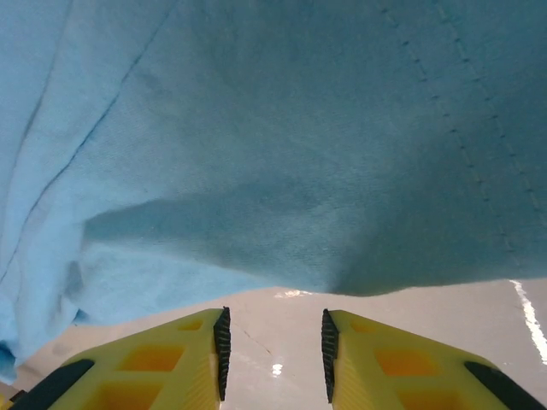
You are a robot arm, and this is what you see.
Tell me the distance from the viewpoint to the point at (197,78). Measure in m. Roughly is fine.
~0.09 m
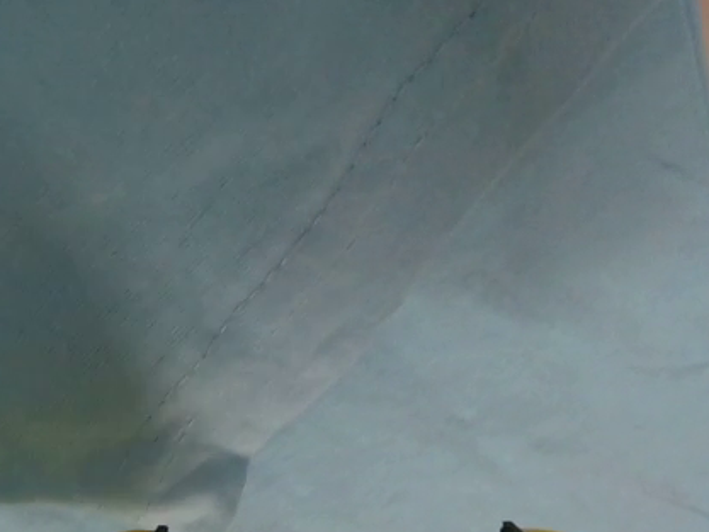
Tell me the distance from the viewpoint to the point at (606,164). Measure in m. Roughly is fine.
~0.12 m
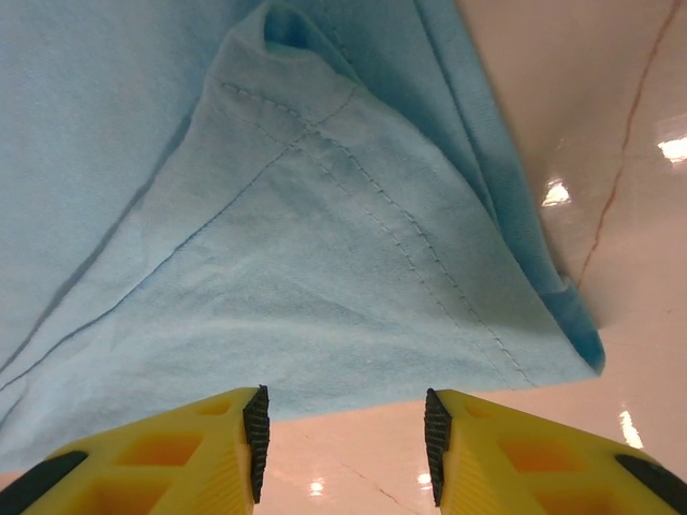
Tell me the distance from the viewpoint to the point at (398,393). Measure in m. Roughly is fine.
~0.14 m
